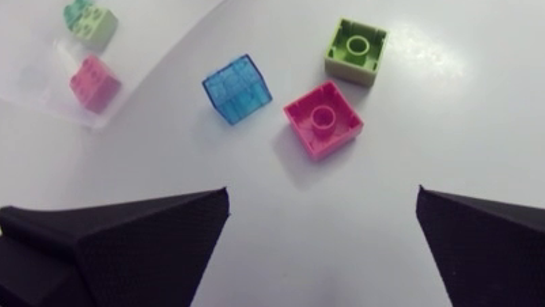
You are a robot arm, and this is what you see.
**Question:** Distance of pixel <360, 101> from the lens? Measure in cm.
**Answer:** 18.3

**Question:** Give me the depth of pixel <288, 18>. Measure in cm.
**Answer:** 20.4

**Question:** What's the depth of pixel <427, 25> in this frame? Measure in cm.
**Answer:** 18.4

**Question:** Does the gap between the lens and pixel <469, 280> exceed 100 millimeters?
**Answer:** no

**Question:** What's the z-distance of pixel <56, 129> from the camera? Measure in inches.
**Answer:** 8.8

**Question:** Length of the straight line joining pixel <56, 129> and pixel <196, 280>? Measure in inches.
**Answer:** 8.8

